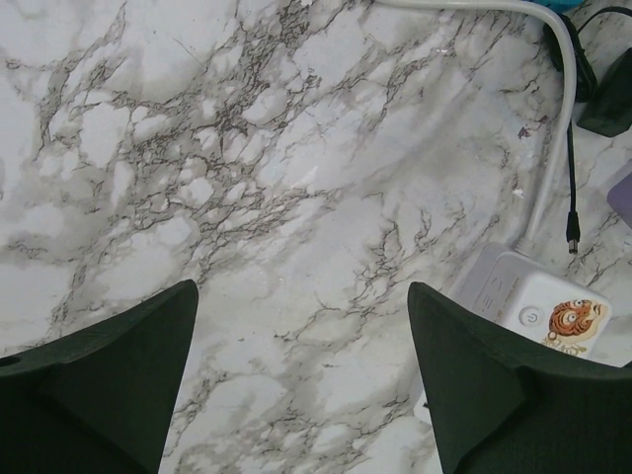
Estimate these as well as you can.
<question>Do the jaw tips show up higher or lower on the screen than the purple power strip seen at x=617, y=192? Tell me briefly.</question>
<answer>The jaw tips are lower in the frame.</answer>
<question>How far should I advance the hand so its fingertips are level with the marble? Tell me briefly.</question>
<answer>Around 7.0 in forward.</answer>
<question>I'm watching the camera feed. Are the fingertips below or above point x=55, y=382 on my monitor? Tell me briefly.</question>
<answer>In the photo, the fingertips are above point x=55, y=382.</answer>
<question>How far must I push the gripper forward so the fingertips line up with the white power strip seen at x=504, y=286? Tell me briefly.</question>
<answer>Still 2.4 in.</answer>
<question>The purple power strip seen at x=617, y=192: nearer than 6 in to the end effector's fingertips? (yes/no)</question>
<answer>no</answer>
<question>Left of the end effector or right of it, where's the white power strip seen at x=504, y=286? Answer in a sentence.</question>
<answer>It's right for the white power strip seen at x=504, y=286.</answer>
